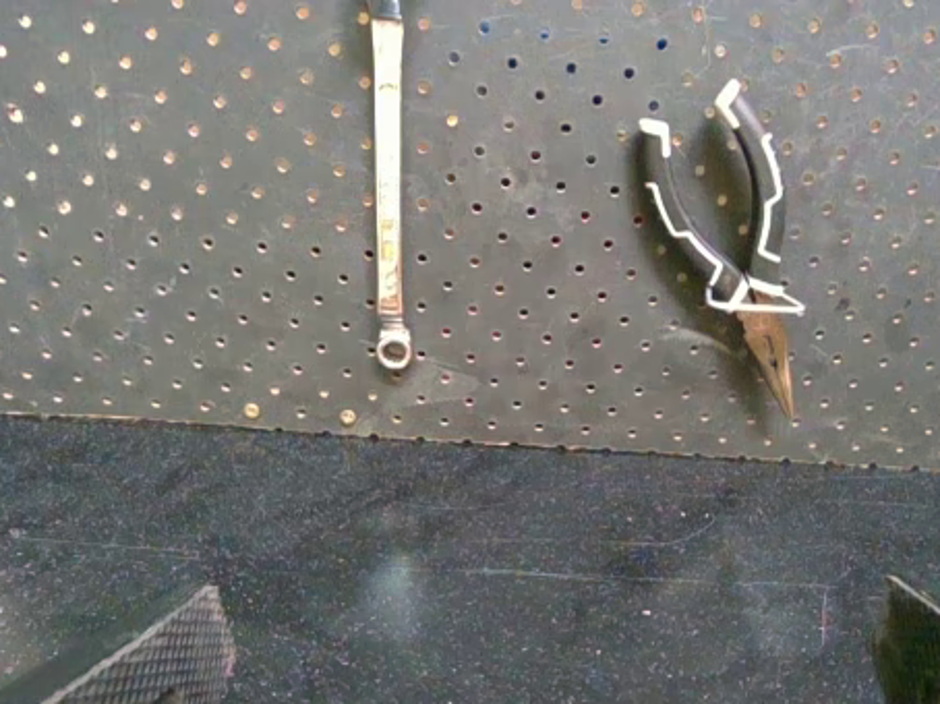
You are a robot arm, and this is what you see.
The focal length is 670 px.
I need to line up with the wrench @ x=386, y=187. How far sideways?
Roughly 7.8 cm to the left for the wrench @ x=386, y=187.
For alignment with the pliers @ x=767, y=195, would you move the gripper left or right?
Easy: right.
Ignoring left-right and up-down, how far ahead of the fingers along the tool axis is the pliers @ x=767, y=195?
24.9 cm ahead.
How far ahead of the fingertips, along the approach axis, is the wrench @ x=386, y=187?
I'd say 25.0 cm.
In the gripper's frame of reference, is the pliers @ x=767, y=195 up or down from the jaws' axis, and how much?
Moving 1.1 cm up aligns it.
